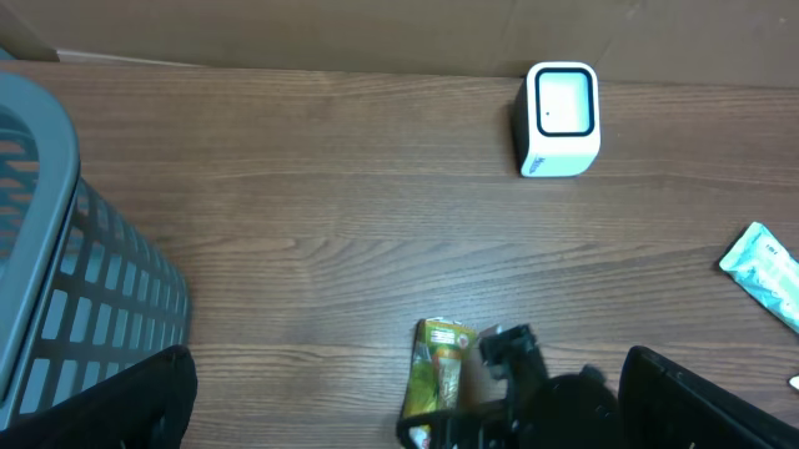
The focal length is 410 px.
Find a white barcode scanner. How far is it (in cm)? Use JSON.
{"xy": [556, 107], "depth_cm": 48.6}
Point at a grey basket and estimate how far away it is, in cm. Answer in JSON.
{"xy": [95, 306], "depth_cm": 25.9}
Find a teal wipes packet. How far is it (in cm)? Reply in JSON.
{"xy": [758, 263], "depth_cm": 50.4}
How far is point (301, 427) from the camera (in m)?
0.417
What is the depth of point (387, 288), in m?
0.472
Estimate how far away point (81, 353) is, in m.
0.247
